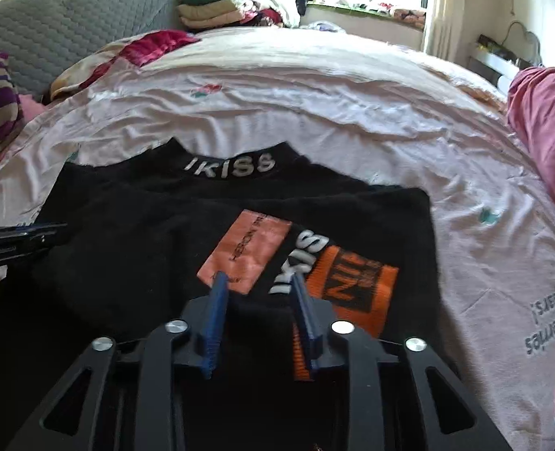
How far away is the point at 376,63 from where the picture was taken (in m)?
0.652

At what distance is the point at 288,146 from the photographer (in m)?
0.257

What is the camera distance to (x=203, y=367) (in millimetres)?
63

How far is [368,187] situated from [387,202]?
0.110 feet

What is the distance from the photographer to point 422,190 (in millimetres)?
204

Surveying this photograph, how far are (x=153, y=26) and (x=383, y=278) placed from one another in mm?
1710

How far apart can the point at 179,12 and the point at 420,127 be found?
6.095 feet

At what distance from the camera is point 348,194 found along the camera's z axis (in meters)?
0.214

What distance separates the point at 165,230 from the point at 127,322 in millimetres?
81

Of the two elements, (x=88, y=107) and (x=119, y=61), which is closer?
(x=88, y=107)

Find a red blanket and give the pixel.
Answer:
[549, 130]

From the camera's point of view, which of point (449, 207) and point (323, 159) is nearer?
point (449, 207)

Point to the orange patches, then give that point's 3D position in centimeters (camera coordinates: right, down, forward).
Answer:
[354, 288], at (4.8, 3.9, 14.6)

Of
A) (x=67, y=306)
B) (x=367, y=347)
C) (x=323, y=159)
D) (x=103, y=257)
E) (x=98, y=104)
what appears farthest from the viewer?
(x=98, y=104)

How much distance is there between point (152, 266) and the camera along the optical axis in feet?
0.516

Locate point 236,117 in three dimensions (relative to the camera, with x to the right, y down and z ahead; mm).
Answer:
(-58, -158, 336)

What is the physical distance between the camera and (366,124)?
330 mm

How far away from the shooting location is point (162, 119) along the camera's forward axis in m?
0.334

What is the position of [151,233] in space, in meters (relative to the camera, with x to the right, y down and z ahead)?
(-0.098, 0.007, 0.178)
